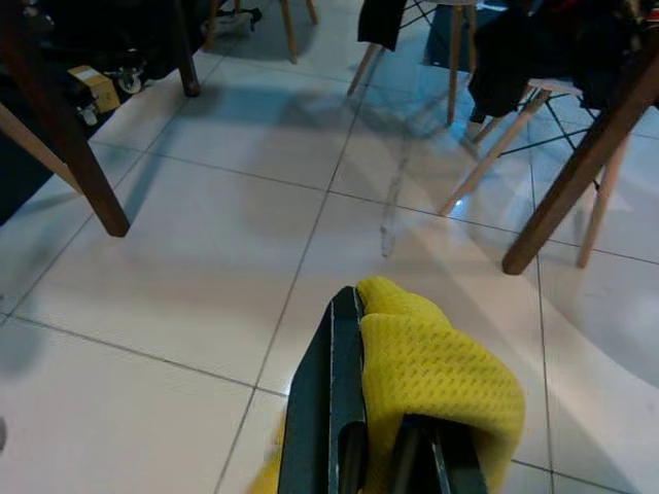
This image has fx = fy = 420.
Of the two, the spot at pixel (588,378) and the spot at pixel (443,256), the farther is the spot at pixel (443,256).
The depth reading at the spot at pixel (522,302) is 94.8 cm.
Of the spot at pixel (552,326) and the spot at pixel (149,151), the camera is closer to the spot at pixel (552,326).
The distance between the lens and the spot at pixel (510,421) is 6.4 cm.
